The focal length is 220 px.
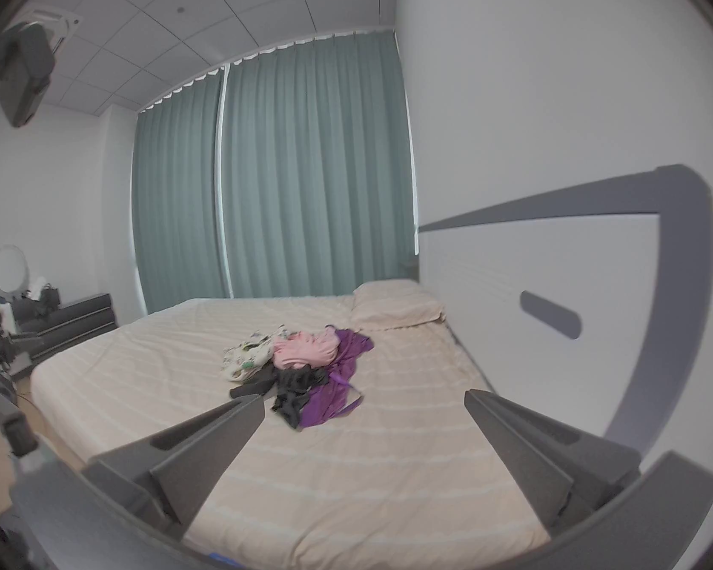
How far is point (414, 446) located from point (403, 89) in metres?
2.326

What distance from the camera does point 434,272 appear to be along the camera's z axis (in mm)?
1054

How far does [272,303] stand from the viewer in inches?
58.91

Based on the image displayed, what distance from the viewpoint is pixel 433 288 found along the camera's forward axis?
1.093 m

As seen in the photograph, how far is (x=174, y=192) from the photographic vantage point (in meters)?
1.888

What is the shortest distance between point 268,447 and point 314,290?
1.627 metres

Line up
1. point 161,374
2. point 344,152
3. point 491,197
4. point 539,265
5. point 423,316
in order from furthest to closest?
point 344,152 → point 423,316 → point 161,374 → point 491,197 → point 539,265

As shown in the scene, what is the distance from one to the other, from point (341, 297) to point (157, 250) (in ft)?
7.793

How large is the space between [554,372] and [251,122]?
2564mm

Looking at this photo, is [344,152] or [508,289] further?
[344,152]

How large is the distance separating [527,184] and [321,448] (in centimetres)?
63.4

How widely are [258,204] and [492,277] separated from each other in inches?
77.33

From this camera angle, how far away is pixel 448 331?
82.6 centimetres

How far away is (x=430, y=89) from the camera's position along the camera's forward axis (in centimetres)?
81.6

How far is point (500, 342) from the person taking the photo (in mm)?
437

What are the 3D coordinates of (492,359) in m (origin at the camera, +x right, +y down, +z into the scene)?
(0.333, 0.181, 0.470)

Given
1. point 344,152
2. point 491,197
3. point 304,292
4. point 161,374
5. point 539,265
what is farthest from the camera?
point 304,292

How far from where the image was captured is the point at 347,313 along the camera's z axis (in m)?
1.169

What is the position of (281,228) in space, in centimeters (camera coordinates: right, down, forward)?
(-67.0, -50.1, 187.2)

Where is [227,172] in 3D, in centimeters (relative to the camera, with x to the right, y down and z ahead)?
(-124.4, -108.5, 180.4)

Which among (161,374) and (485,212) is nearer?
(485,212)

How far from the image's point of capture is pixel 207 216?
6.271ft
